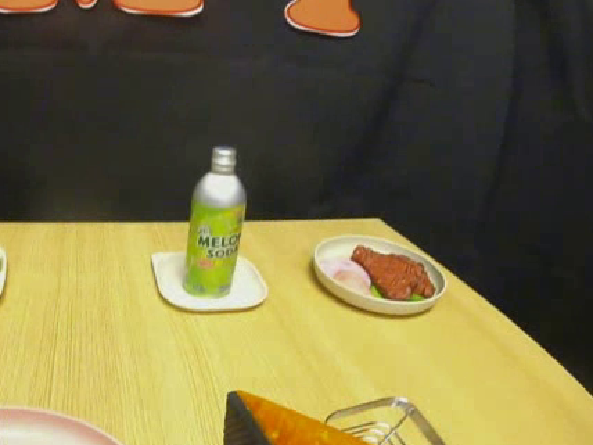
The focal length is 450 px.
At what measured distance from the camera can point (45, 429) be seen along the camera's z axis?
0.27 meters

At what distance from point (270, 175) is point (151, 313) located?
1.429ft

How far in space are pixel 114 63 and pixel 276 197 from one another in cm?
40.5

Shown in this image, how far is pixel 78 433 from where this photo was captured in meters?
0.27

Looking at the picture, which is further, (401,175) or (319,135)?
(401,175)

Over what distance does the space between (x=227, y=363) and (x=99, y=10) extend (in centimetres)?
62.9

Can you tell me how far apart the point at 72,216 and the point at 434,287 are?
616 millimetres

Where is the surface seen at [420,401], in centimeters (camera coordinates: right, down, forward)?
(14.4, 19.8, 42.1)

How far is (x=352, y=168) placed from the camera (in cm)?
90.8

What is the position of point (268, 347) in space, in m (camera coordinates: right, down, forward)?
(-0.023, 0.150, 0.469)

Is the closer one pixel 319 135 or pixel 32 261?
pixel 32 261

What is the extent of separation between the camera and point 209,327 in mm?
481

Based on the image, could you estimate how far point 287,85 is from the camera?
78.1 cm

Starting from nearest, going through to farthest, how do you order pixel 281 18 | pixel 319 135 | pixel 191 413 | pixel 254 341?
pixel 191 413 < pixel 254 341 < pixel 281 18 < pixel 319 135

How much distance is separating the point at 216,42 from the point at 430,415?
683 mm

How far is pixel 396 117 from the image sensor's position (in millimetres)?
893

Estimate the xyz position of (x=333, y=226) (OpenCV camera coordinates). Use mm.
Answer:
(69, 9, 839)

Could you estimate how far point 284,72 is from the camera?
0.77m

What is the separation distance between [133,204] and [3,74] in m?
0.35

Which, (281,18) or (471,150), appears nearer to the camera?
(281,18)

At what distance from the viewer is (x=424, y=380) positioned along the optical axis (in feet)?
1.49

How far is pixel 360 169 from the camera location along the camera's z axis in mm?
914

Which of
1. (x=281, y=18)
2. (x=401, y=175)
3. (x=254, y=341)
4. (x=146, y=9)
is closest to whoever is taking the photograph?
(x=254, y=341)
